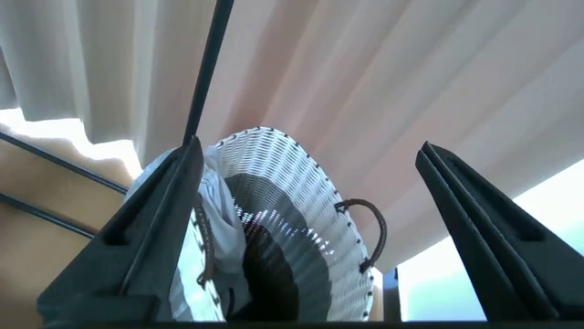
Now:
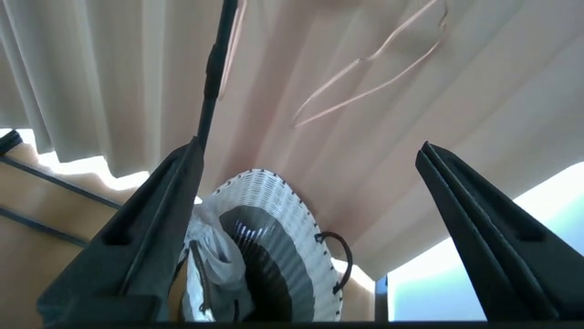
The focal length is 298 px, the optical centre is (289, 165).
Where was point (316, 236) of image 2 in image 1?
[336, 205]
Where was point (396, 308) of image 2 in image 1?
[410, 302]
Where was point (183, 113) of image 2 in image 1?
[179, 62]
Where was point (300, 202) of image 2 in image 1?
[317, 167]
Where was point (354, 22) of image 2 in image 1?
out of view
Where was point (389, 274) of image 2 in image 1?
[398, 267]
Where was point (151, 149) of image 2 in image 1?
[137, 110]
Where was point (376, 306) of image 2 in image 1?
[385, 304]
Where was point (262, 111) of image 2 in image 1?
[274, 61]
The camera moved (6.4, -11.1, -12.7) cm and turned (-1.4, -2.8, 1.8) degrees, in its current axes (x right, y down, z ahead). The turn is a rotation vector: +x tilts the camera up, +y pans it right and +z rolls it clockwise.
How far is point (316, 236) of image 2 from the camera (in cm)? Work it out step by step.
Match in image 1: (336, 205)
Lens distortion: small
With the camera's turn undone = (336, 205) rotated by (1.4, 2.8, -1.8) degrees = (352, 196)
Disparity in y = 196 - 236 = -40 px
Pixels from centre = 196 - 165 = 31 px
Depth = (focal length * move down - pixels from centre * move ahead) / disparity = (298 * (-11.1) - 31 * (-12.7)) / (-40) = (-3307.8 - (-393.7)) / (-40) = -2914.1 / (-40) = 72.9 cm
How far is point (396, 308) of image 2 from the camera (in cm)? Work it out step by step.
Match in image 1: (410, 302)
Lens distortion: small
With the camera's turn undone = (410, 302) rotated by (1.4, 2.8, -1.8) degrees = (430, 292)
Disparity in x = 430 - 396 = 34 px
Pixels from centre = 430 - 289 = 141 px
Depth = (focal length * move right - pixels from centre * move ahead) / disparity = (298 * 6.4 - 141 * (-12.7)) / 34 = (1907.2 - (-1790.7)) / 34 = 3697.9 / 34 = 108.8 cm
